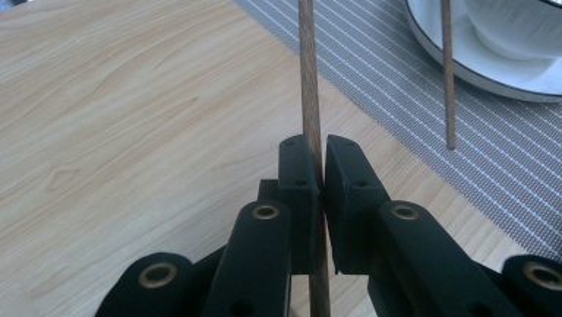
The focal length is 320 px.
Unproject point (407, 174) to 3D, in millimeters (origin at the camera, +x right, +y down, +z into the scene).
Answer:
(85, 11, 210)

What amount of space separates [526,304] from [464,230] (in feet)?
0.521

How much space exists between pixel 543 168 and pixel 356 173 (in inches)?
8.11

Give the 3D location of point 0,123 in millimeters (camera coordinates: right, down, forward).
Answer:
(-197, -25, 223)

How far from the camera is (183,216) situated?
0.634 ft

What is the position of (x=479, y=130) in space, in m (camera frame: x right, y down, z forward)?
(0.144, -0.020, 0.227)

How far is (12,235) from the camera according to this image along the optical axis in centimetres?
18.6

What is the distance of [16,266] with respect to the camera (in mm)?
178

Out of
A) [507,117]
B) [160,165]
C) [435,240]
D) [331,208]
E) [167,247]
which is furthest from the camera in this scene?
[507,117]

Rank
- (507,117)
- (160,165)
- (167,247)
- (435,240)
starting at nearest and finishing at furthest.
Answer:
(435,240), (167,247), (160,165), (507,117)

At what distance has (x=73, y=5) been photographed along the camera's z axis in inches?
11.26

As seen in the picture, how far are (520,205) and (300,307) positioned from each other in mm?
154

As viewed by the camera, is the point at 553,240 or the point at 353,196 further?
the point at 553,240

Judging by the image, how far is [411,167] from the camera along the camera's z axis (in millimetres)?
213

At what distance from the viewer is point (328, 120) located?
0.230m

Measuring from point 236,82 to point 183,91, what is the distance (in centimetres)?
4.0

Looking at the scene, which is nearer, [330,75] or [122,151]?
[122,151]

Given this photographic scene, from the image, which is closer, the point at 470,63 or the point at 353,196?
the point at 353,196

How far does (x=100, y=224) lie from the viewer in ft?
0.624

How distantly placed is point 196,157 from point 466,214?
0.177 m

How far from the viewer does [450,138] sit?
0.217m

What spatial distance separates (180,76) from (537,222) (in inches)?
10.46

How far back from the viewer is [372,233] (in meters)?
0.078
